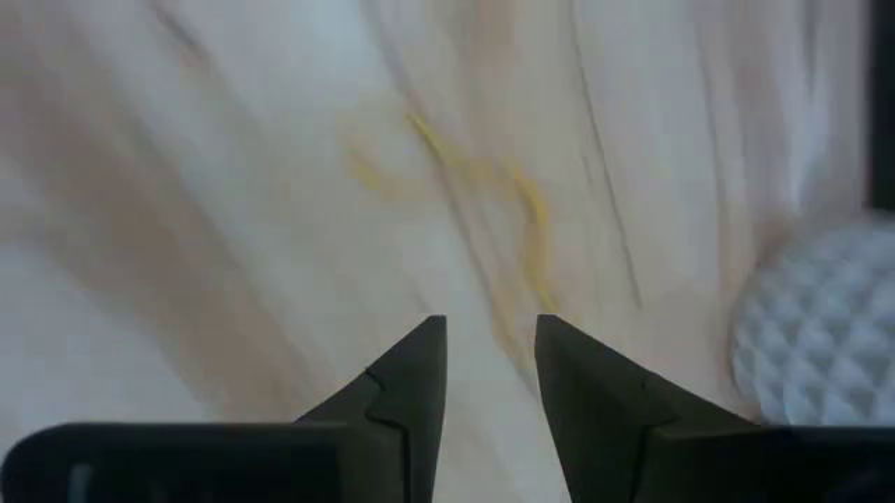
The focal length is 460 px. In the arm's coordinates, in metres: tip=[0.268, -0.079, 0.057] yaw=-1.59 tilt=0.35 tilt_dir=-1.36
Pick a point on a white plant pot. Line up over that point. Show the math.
White plant pot: pixel (825, 322)
Spot straight below the gripper: (412, 251)
Gap right in the image ≈ 0.199 m
Gap up in the image ≈ -0.044 m
Image right, in the arm's axes = (cos(yaw), sin(yaw)) = (cos(-1.59), sin(-1.59)) = (-0.019, -1.000)
Image up, in the arm's axes = (-sin(yaw), cos(yaw)) = (1.000, -0.019)
Move = gap right * image right + gap up * image up = 0.199 * (-0.019, -1.000) + (-0.044) * (1.000, -0.019) = (-0.048, -0.198) m
Target = tip + move = (0.268, -0.079) + (-0.048, -0.198) = (0.220, -0.277) m
Distance to move = sqrt((-0.048)^2 + (-0.198)^2) = 0.204 m
Already lined up (within 0.02 m)? 0.204 >= 0.02, so no
